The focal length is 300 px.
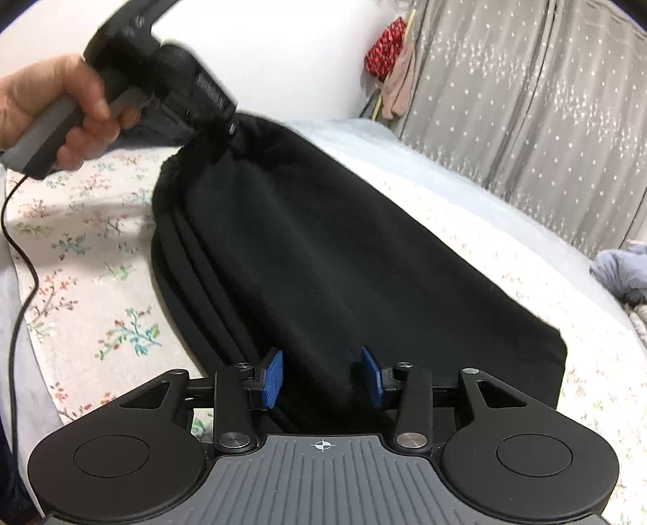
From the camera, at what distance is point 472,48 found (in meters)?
1.551

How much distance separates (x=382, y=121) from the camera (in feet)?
7.052

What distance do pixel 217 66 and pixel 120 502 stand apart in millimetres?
1587

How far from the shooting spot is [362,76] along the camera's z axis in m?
2.015

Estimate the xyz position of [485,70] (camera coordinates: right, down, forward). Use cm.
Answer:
(116.6, -154.9, 157.5)

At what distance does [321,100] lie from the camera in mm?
1848

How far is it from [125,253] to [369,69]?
96.21 inches

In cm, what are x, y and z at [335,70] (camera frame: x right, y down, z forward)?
(5.9, -148.7, 173.7)

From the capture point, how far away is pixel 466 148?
6.221ft

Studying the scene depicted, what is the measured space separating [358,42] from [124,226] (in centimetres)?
232.1

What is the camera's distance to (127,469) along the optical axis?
0.042m

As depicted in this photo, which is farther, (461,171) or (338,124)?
(461,171)

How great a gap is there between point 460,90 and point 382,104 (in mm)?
642

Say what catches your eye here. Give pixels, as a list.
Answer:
- black knit pants [324, 250]

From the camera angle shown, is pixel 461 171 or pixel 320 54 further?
pixel 461 171

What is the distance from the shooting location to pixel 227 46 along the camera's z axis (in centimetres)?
105.4

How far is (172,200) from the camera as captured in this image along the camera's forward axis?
0.181 m
